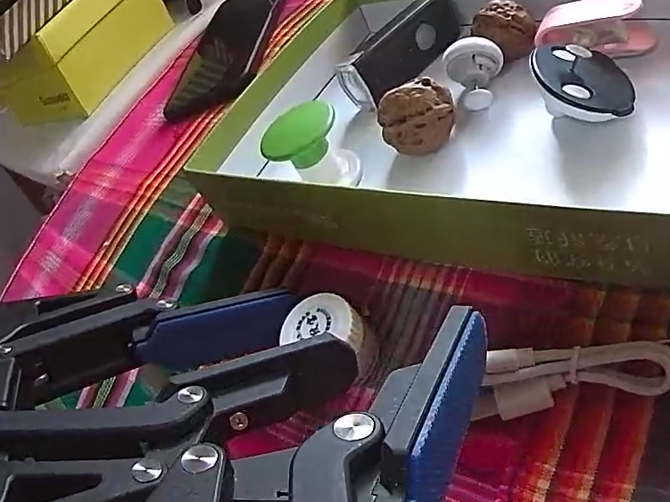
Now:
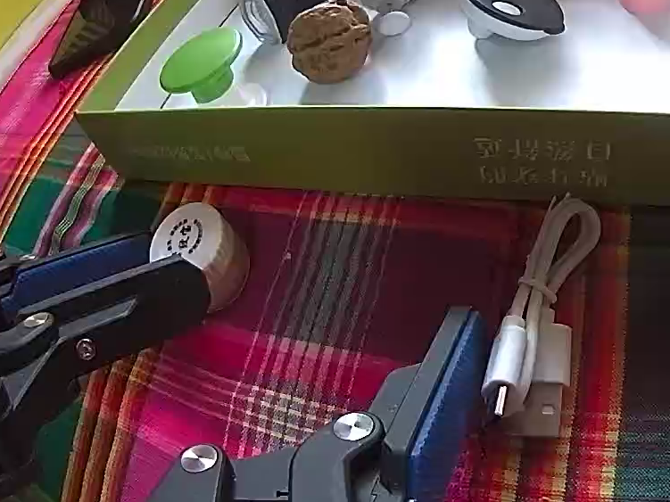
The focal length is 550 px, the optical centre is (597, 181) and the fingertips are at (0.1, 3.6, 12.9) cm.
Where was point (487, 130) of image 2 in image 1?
[537, 221]
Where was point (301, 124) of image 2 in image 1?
[379, 203]
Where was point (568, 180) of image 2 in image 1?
[615, 266]
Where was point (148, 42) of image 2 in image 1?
[251, 107]
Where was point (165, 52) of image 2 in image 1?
[266, 119]
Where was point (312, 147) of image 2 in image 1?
[390, 223]
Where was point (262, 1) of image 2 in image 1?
[357, 74]
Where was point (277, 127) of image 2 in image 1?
[359, 203]
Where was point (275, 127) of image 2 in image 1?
[358, 203]
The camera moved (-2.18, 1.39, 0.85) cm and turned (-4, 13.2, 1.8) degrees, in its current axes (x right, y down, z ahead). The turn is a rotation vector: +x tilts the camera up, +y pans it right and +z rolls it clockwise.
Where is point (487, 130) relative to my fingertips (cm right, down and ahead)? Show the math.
Same point in image 1: (537, 221)
Lens distortion: small
With the camera's turn undone = (537, 221) rotated by (4, -13.2, -1.8) degrees = (404, 188)
Disparity in x = 404 - 487 = -83 px
Pixels from centre = 404 - 597 = -193 px
Depth = (focal length × move right - pixels from centre × move ahead) / disparity = (550 × (-2.18) - (-193) × 0.85) / (-83) = (-1199 - (-164.05)) / (-83) = -1034.95 / (-83) = 12.5 cm
Right of the camera = (x - centre x) × depth / focal length = (487 - 597) × 12.5 / 550 = -2.5 cm
Down from the camera = (y - centre y) × depth / focal length = (130 - 181) × 12.5 / 550 = -1.2 cm
Offset = (right, down, depth) - fingertips = (-2.5, -1.2, 12.5) - (0.1, 3.6, 12.9) = (-2.6, -4.8, -0.4) cm
Between the fingers? no
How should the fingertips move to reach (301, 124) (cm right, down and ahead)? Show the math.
Same point in image 1: (379, 203)
Lens distortion: too large to triangulate
Depth ≈ 12.5 cm
Right of the camera ≈ -7.6 cm
Down from the camera ≈ -1.5 cm
Offset = (right, down, depth) - fingertips = (-7.6, -1.5, 12.5) - (0.1, 3.6, 12.9) = (-7.7, -5.1, -0.4) cm
Between the fingers? no
